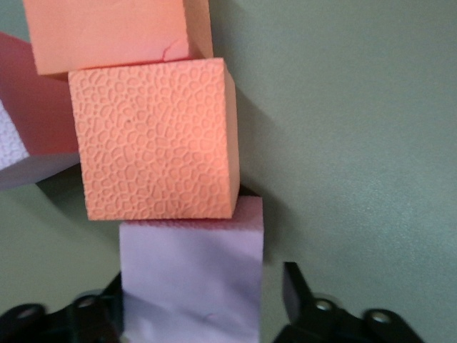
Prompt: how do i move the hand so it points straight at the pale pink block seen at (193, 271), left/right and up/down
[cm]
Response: 0.5 cm to the left and 2.6 cm up to line up with the pale pink block seen at (193, 271).

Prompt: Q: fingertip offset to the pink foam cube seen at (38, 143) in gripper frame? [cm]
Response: Shift 7.3 cm to the left, 7.9 cm up and 3.8 cm back.

